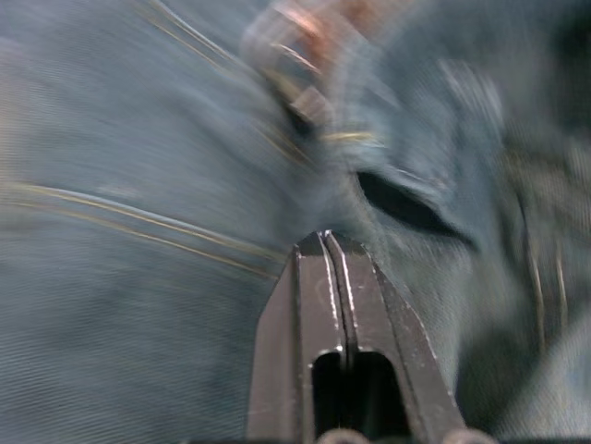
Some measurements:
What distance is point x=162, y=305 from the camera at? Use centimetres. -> roughly 9.4 cm
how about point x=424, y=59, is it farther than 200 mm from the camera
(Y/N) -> N
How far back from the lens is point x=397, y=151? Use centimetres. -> roughly 10.4 cm
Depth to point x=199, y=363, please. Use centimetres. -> roughly 9.0 cm
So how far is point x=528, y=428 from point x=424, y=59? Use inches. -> roughly 4.0 in
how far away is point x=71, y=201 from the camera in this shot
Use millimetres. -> roughly 103 mm
